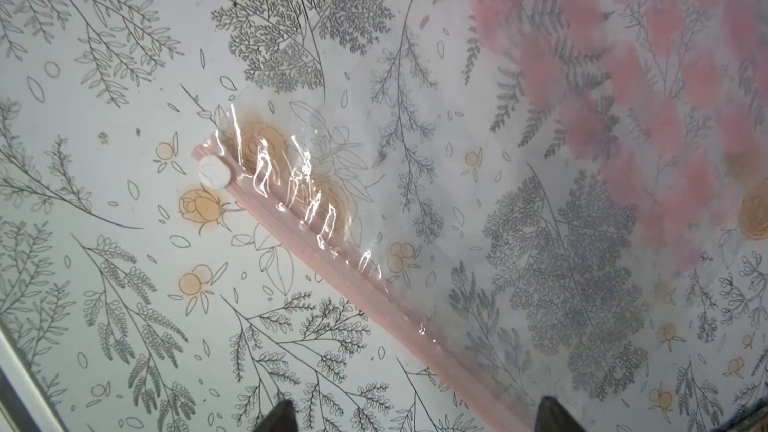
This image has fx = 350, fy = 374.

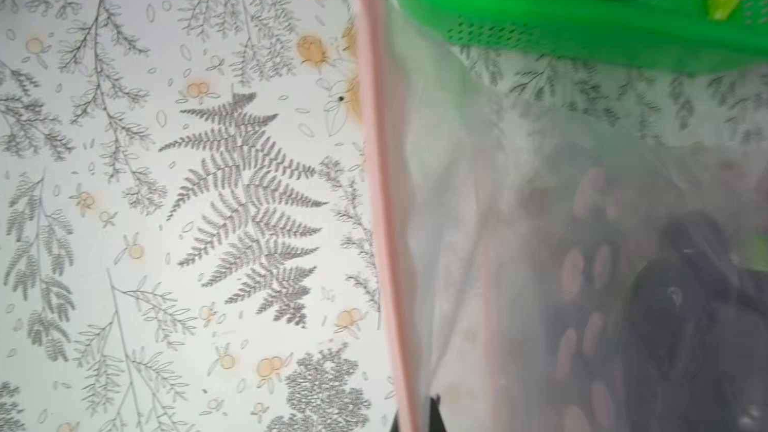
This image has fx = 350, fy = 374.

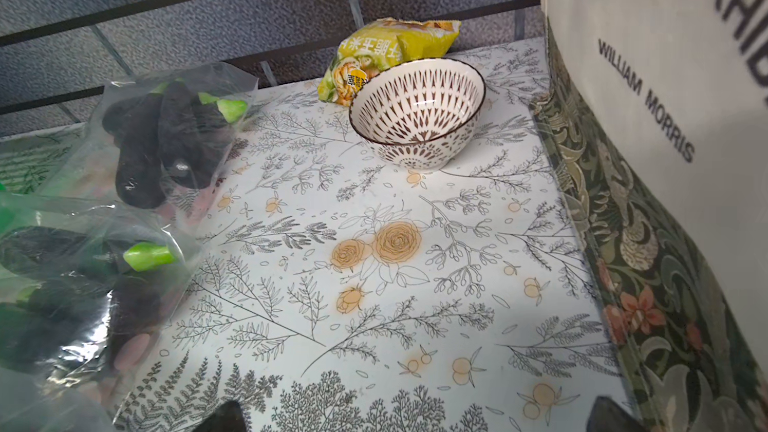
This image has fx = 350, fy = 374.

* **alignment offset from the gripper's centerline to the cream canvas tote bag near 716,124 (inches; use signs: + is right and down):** (3.9, -2.5)
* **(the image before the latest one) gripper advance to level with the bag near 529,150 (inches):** 8.4
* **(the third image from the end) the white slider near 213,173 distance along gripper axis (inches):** 3.9
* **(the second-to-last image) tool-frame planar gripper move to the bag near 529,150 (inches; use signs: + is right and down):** (3.6, -0.4)
